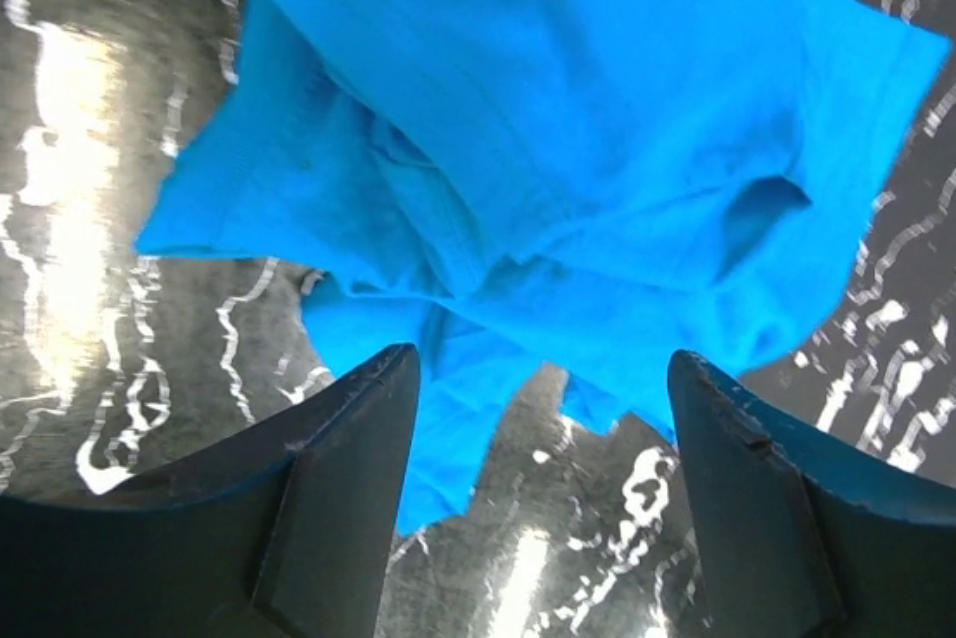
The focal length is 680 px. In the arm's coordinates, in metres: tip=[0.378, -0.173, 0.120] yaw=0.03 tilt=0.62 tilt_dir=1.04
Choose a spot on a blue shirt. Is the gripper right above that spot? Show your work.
Blue shirt: pixel (550, 78)
Spot straight below the gripper: (478, 279)
Error right in the image ~ 0.012 m
Error up in the image ~ 0.059 m
Image right, in the arm's axes = (cos(yaw), sin(yaw)) = (cos(0.03), sin(0.03)) = (1.000, 0.030)
Image up, in the arm's axes = (-sin(yaw), cos(yaw)) = (-0.030, 1.000)
Move = error right * image right + error up * image up = 0.012 * (1.000, 0.030) + 0.059 * (-0.030, 1.000) = (0.010, 0.059) m
New position = tip + move = (0.378, -0.173) + (0.010, 0.059) = (0.388, -0.114) m
Distance to move = sqrt(0.010**2 + 0.059**2) = 0.060 m
Lined up (within 0.02 m)? 0.060 >= 0.02, so no
